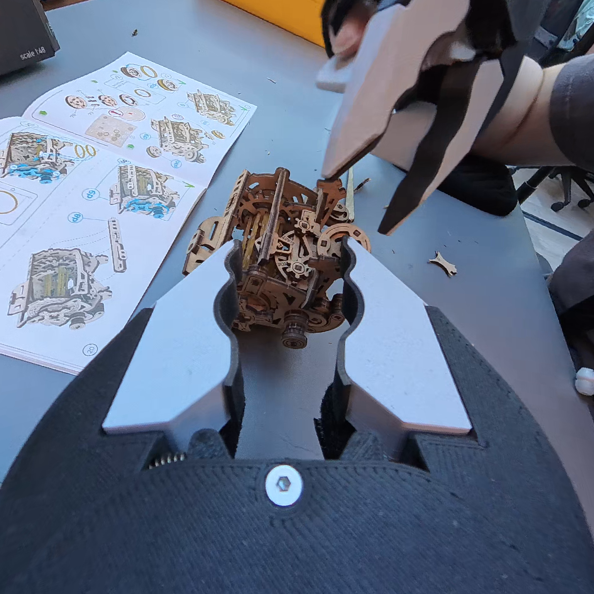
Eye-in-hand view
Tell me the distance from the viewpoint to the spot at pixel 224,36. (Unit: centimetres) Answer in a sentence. From the viewpoint of this photo, the spot at pixel 224,36 is 39 cm away.
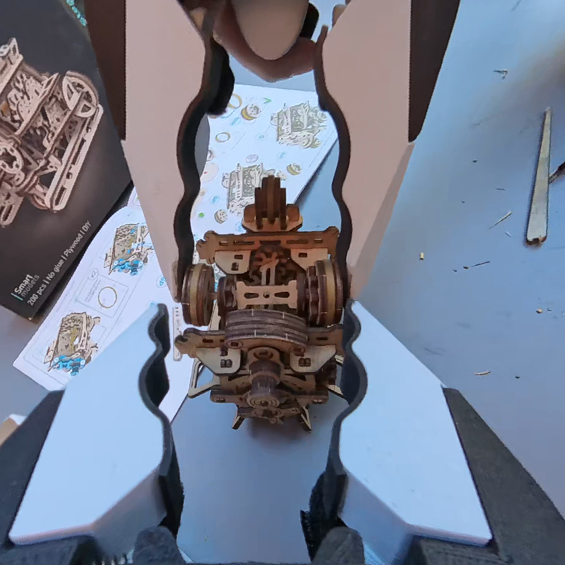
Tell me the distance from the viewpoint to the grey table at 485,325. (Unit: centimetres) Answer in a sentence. From the viewpoint of this photo, the grey table at 485,325 is 20 cm away.
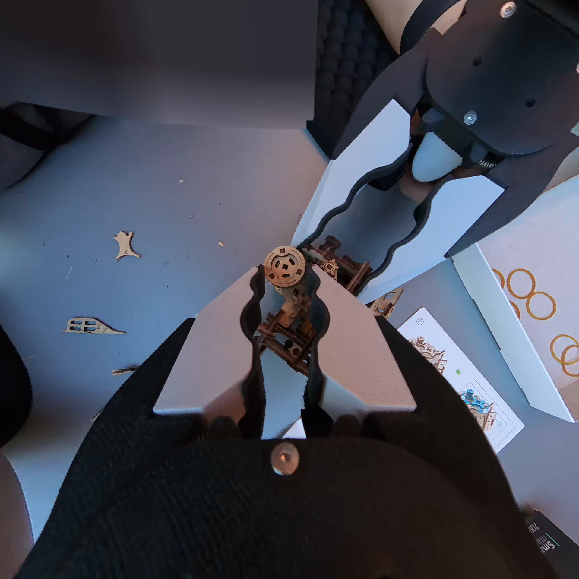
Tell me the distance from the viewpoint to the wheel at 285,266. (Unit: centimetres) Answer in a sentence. From the viewpoint of this photo, the wheel at 285,266 is 15 cm away.
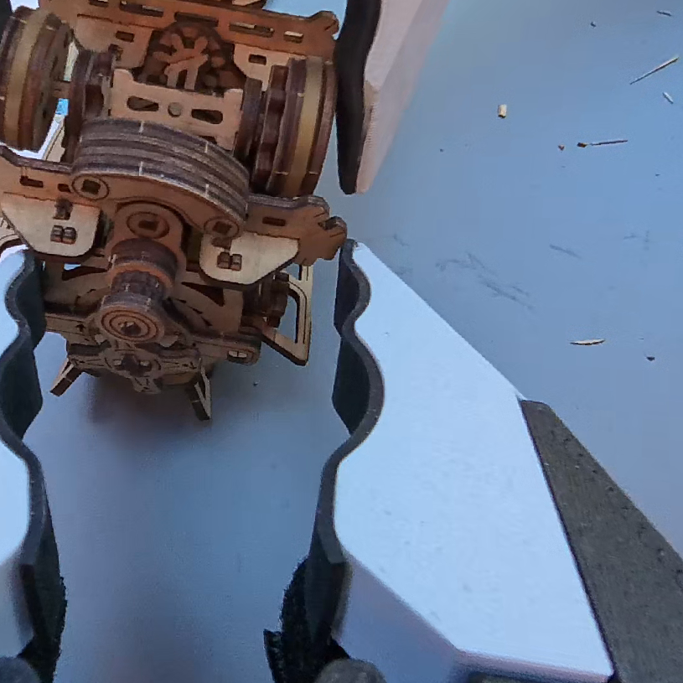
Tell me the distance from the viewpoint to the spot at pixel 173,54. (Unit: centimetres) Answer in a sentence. From the viewpoint of this photo, the spot at pixel 173,54 is 15 cm away.
